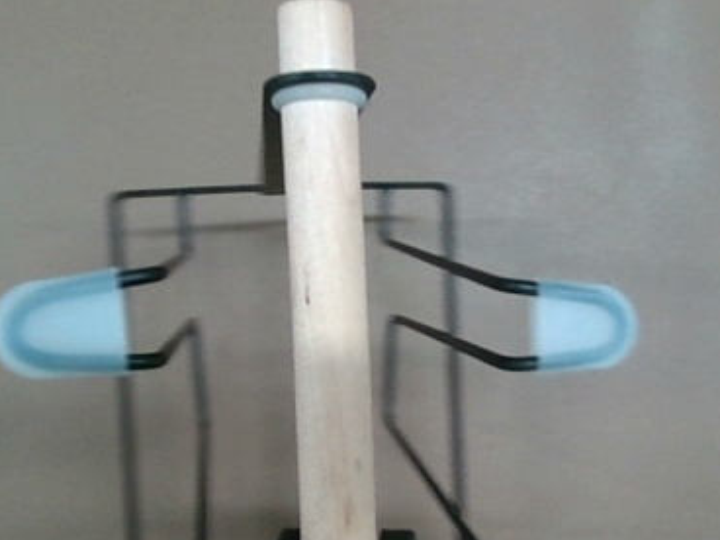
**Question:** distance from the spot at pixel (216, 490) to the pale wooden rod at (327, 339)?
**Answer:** Just about 249 millimeters.

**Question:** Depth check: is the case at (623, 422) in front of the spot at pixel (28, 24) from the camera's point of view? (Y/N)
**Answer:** I can't find the case in this picture.

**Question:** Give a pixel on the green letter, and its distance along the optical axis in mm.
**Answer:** This photo doesn't show any green letter.

